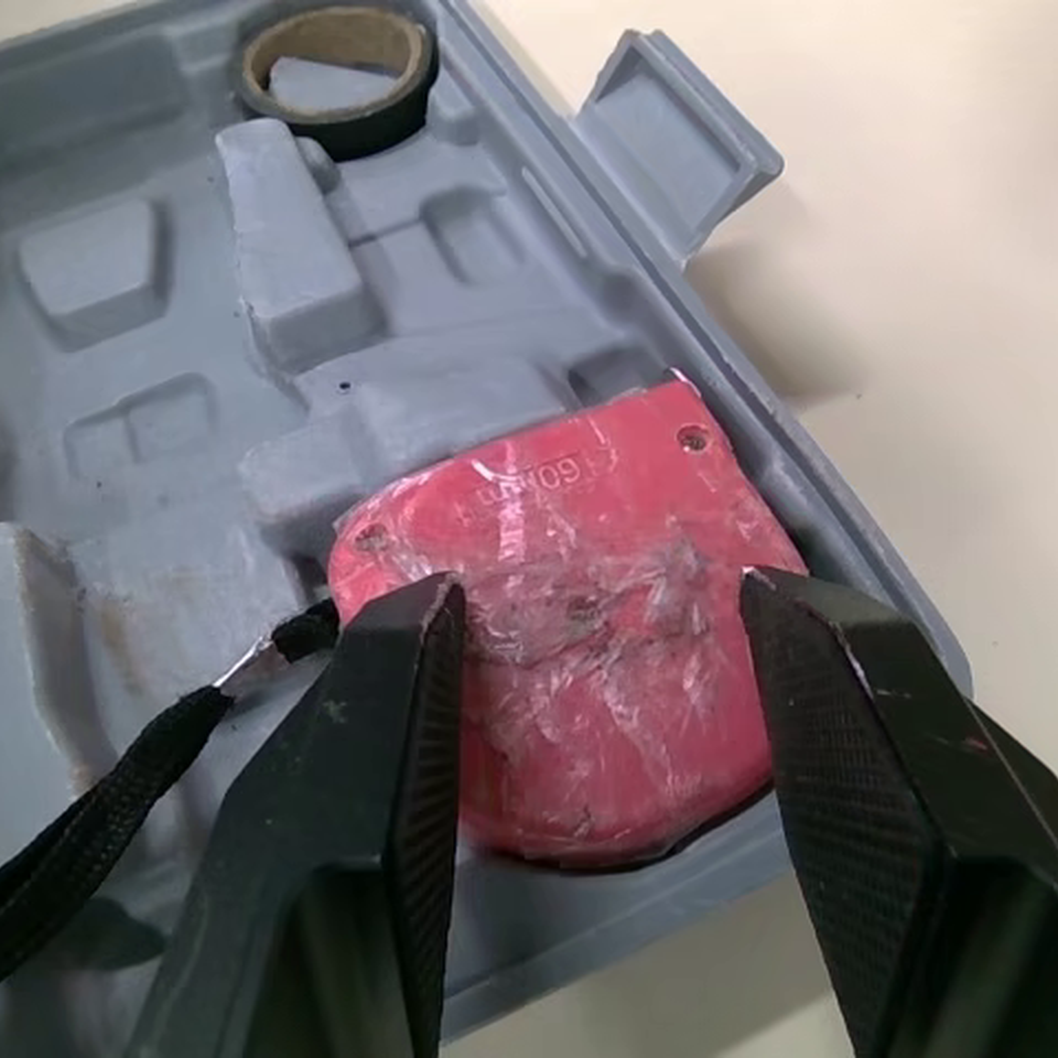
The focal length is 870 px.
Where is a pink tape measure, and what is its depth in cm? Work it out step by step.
Pixel: (567, 638)
Edges: (487, 443), (706, 821)
Span in the image = √((706 − 487)² + (821 − 443)²) = 437 px
Real span ≈ 5.4 cm
Depth = focal length × real span / span in the image = 870 × 5.4 / 437 = 10.8 cm
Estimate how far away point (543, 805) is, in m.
0.093
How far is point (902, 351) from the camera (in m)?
0.135
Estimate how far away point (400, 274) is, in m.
0.140
